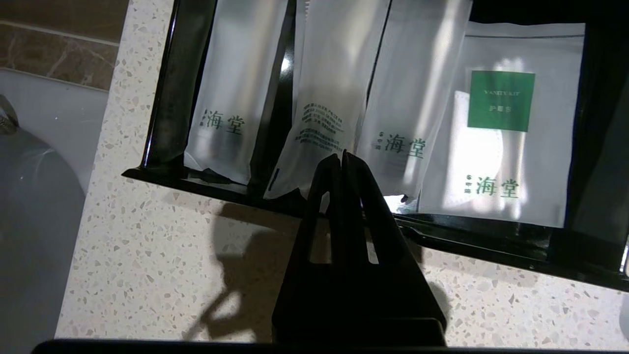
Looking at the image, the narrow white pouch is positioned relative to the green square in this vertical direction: up.
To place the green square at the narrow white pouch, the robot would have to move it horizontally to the left in the image.
